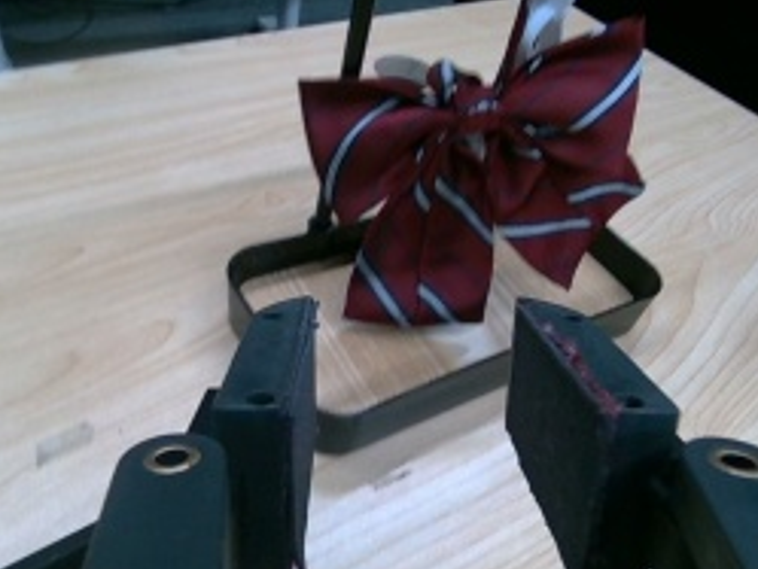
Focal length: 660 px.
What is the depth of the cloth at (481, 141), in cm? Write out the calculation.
True size ≈ 12.1 cm
Edges: (321, 176), (634, 109)
Size in pixels = √((634 − 321)² + (176 − 109)²) = 320 px
Distance = focal length × true size ÷ size in pixels = 660 × 12.1 ÷ 320 = 25.0 cm
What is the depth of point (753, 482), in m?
0.065
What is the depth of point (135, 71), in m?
0.433
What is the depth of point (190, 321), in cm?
30.0
